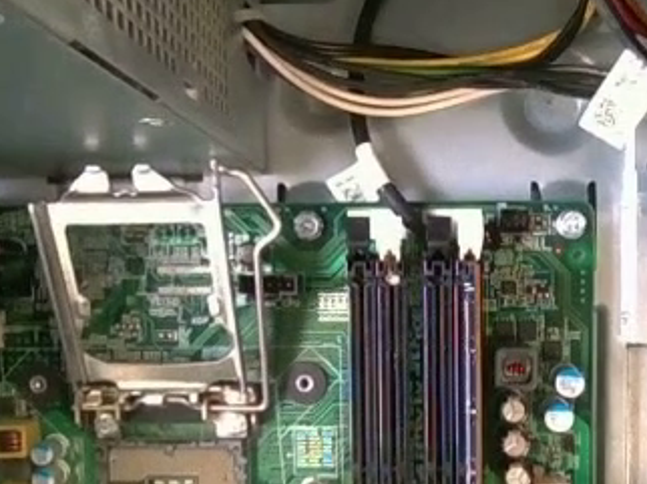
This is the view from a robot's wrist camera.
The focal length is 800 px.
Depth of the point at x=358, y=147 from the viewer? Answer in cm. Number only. 22.2
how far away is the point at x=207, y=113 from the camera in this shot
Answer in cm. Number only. 17.8
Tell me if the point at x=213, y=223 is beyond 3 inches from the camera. yes
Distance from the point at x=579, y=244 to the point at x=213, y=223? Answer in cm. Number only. 9.8
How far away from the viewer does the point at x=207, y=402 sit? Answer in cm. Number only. 22.0
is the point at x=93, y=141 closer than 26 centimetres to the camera yes
